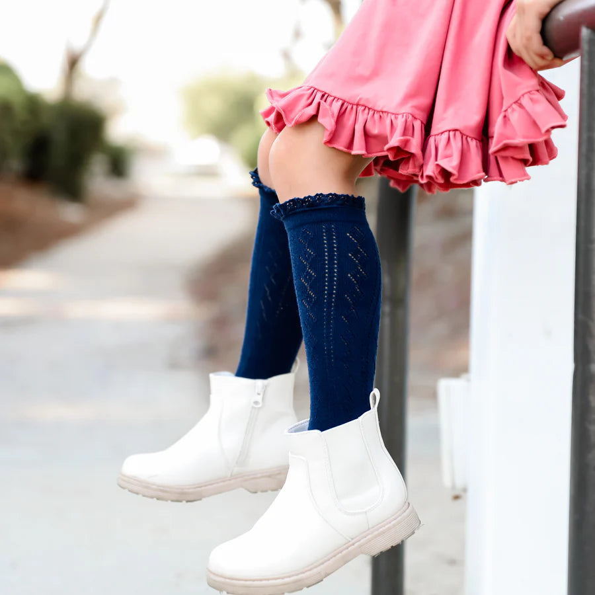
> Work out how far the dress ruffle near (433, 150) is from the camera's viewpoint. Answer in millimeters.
1200 mm
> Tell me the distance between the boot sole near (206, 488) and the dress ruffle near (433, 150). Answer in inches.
18.3 in
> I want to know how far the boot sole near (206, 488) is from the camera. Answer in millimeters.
1385 mm
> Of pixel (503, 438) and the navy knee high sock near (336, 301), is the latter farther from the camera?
No
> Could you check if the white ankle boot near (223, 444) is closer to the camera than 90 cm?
No
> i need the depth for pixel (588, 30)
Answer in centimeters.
101.7 cm
